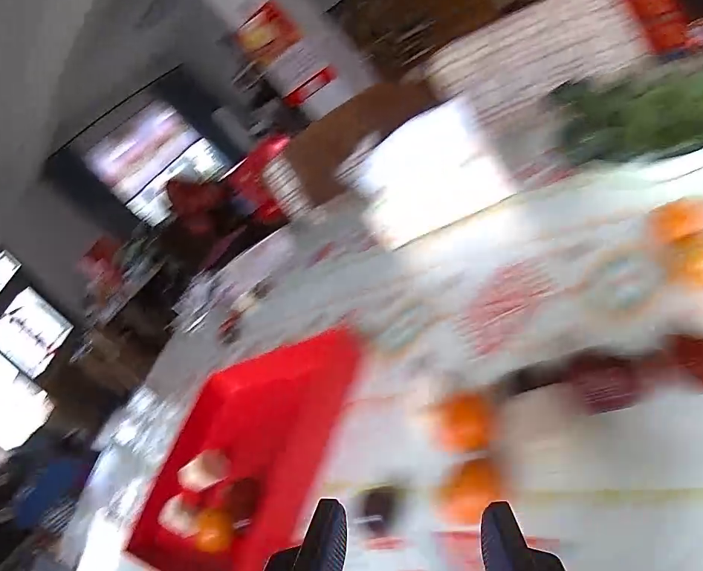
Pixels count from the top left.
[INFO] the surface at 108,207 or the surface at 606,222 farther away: the surface at 108,207
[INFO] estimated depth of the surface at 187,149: 6.31 m
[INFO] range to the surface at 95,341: 4.17 m
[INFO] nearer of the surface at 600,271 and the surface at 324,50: the surface at 600,271
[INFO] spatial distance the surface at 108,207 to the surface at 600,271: 6.27 m
